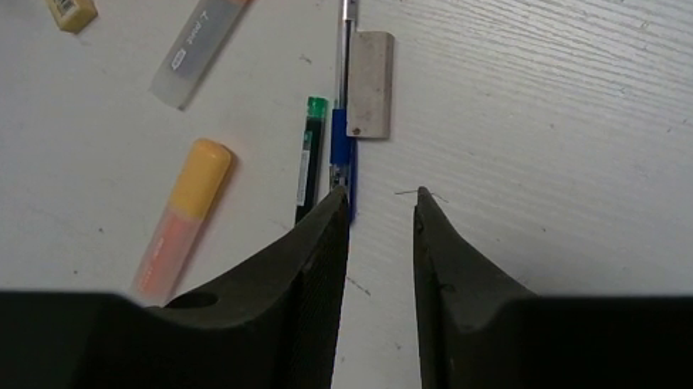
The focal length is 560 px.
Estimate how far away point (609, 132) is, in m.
0.259
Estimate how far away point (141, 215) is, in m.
0.343
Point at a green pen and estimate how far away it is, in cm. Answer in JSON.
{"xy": [307, 192], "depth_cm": 30.2}
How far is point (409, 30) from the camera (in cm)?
29.0
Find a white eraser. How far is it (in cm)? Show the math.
Location: (372, 47)
Edge pixels: (368, 138), (372, 32)
Apparent size = √((372 - 368)² + (138 - 32)²) = 106 px
Actual size ≈ 5.5 cm
Distance = focal length × actual size / apparent size = 560 × 5.5 / 106 = 29.1 cm
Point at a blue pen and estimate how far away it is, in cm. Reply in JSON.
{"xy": [341, 144], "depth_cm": 29.4}
